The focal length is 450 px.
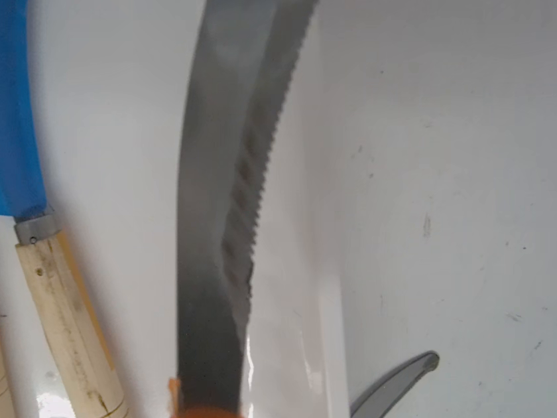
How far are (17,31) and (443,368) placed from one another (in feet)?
0.815

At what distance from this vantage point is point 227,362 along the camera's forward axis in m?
0.074

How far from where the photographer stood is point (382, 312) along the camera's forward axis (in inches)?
9.22

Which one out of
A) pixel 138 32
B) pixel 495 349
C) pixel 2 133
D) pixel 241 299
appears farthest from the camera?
pixel 495 349

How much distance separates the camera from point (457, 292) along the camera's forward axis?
0.242 meters

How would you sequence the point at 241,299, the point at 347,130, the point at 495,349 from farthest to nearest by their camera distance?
the point at 495,349 → the point at 347,130 → the point at 241,299

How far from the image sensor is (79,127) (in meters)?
0.187

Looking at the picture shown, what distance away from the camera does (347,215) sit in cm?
22.4

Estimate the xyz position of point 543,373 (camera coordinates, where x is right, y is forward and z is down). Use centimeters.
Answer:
(13.4, 26.0, 8.2)

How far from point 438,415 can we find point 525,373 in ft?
0.160

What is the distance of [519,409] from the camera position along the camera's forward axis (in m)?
0.259

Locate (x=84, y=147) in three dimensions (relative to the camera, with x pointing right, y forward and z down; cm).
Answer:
(-8.6, 18.9, -2.6)

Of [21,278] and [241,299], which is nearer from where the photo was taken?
[241,299]

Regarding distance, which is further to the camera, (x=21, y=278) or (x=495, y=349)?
(x=495, y=349)

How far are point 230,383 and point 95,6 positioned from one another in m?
0.168

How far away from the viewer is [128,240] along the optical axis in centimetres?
19.8

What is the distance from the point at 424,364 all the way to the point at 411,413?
0.026 m

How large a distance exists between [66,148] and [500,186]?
20.2 centimetres

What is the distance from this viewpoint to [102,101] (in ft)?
0.619

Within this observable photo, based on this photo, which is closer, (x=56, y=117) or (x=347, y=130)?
(x=56, y=117)

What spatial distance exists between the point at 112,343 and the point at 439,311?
0.163 meters

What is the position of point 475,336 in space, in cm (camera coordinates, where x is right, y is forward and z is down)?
(9.6, 24.8, 6.2)

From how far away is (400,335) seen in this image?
0.781 feet
